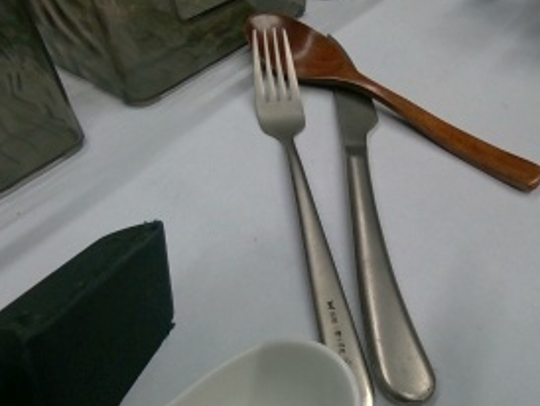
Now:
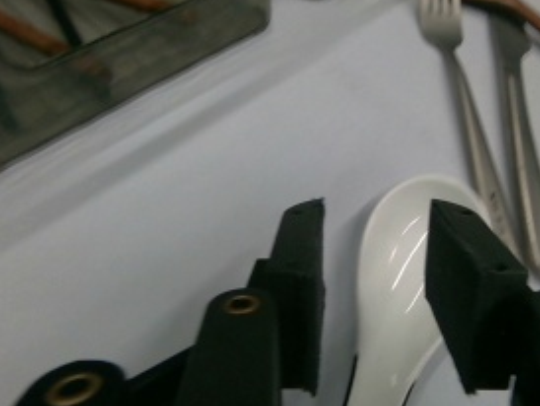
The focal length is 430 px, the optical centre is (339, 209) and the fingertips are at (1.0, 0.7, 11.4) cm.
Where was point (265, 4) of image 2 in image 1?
[70, 124]
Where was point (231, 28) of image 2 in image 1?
[33, 156]
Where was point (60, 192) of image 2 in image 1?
out of view
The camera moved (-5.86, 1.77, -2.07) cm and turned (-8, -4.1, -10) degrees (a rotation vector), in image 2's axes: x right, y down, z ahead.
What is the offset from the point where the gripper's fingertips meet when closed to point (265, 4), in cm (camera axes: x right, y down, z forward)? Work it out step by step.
Same point in image 1: (70, 124)
Lens distortion: small
Corrected for the turn = (70, 124) rotated by (8, 4.1, 10) degrees = (124, 21)
Disparity in x = 124 - 265 = -141 px
Pixels from centre = 124 - 339 = -215 px
Depth = (focal length · move right - pixels from centre · move ahead) / disparity = (430 · (-5.86) - (-215) · (-2.07)) / (-141) = (-2519.8 - 445.05) / (-141) = -2964.85 / (-141) = 21.0 cm
Right of the camera = (x - centre x) · depth / focal length = (265 - 339) · 21.0 / 430 = -3.6 cm
Down from the camera = (y - centre y) · depth / focal length = (4 - 209) · 21.0 / 430 = -10.0 cm
From the fingertips = (right, down, depth) - fingertips = (-3.6, -10.0, 21.0) - (1.0, 0.7, 11.4) = (-4.6, -10.7, 9.6) cm
Would closing now pinch that exact spot? no
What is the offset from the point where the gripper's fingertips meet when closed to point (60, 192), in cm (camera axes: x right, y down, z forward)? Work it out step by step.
Same point in image 1: out of view, so can't triangulate
Depth by eye ≈ 15.6 cm
Right of the camera = (x - centre x) · depth / focal length = (60 - 339) · 15.6 / 430 = -10.1 cm
Down from the camera = (y - centre y) · depth / focal length = (192 - 209) · 15.6 / 430 = -0.6 cm
From the fingertips = (right, down, depth) - fingertips = (-10.1, -0.6, 15.6) - (1.0, 0.7, 11.4) = (-11.1, -1.3, 4.2) cm
Would closing now pinch that exact spot? no
